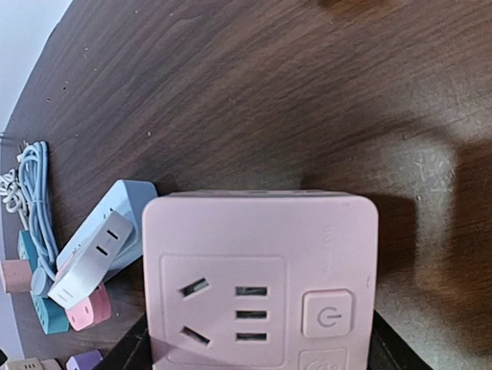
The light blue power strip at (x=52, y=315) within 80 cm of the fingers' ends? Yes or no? Yes.
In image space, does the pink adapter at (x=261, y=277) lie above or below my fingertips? Above.
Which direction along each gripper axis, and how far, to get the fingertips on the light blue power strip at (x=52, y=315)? Left: 24.0 cm, down: 21.0 cm, forward: 13.9 cm.
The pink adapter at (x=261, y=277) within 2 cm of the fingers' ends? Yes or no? No.
